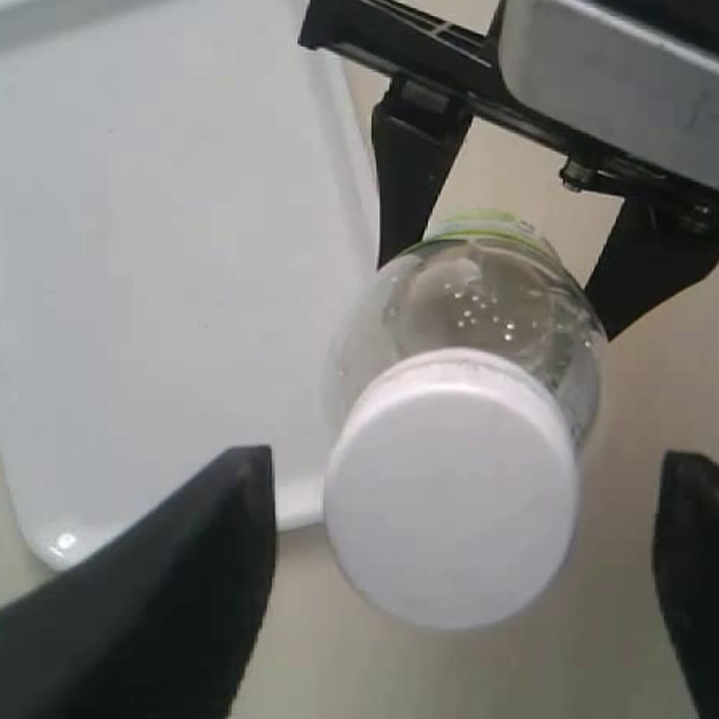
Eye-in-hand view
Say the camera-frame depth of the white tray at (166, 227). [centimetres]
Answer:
36.5
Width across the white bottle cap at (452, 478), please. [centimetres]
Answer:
3.8
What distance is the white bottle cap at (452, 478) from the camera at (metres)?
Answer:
0.117
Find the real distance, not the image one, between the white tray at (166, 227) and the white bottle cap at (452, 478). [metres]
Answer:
0.288
